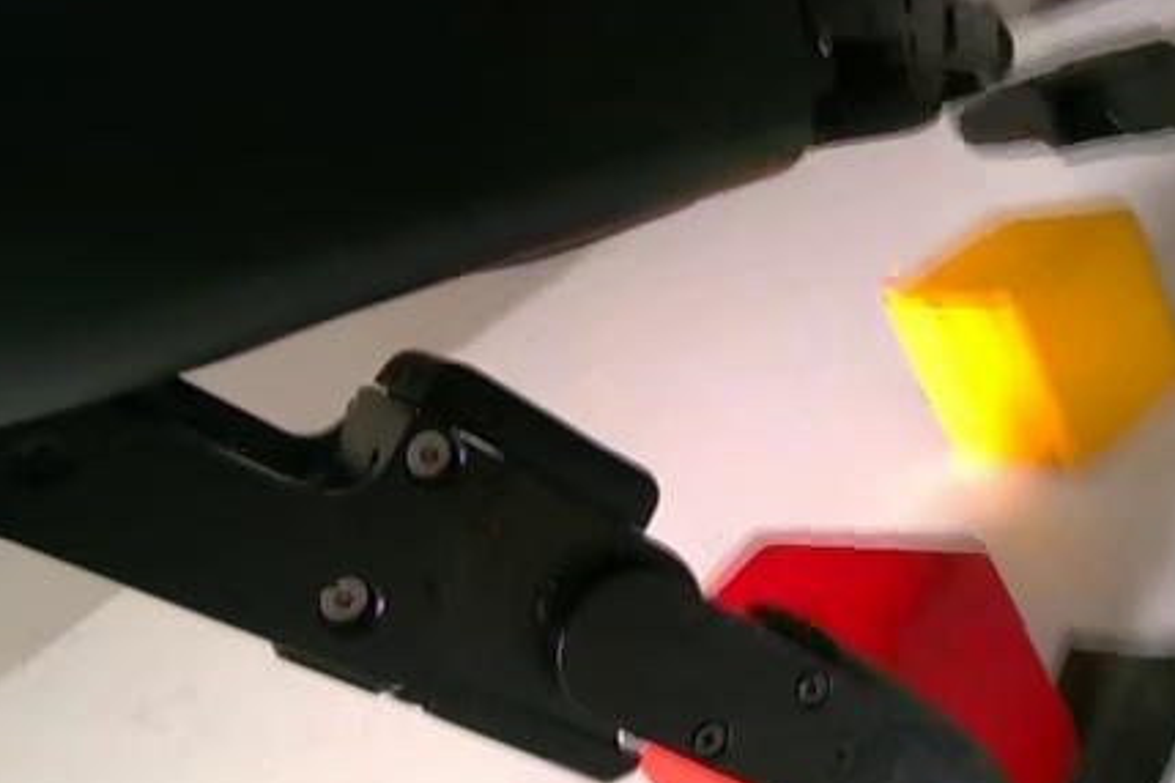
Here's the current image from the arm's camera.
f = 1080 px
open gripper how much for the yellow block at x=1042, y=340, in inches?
2.2 in
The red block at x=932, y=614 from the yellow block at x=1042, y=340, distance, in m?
0.099 m
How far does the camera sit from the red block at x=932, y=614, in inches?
5.2 in
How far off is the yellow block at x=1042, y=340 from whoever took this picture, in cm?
21.6 cm
